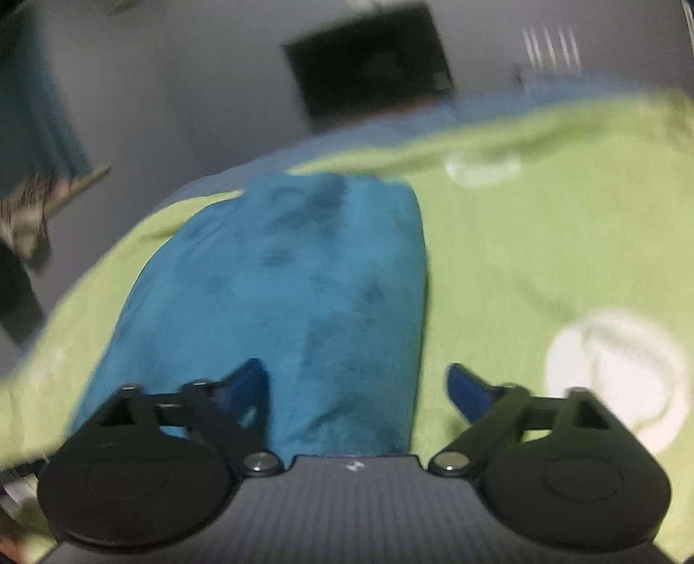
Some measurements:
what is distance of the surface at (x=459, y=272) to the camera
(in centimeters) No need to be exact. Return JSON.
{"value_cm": 27}
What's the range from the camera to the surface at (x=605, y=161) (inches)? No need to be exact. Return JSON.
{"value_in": 11}
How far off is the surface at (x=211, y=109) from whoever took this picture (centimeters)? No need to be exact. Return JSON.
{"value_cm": 191}
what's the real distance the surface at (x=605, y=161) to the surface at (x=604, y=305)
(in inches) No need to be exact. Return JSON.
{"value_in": 10}
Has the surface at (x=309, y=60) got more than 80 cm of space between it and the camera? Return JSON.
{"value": true}
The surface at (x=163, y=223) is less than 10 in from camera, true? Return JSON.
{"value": false}
